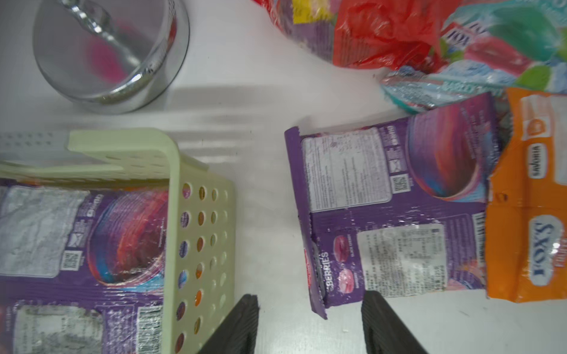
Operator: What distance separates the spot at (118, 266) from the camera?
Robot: 14.7 cm.
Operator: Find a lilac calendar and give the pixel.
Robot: Lilac calendar not found.
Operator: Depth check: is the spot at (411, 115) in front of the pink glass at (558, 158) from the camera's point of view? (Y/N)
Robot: Not in the image.
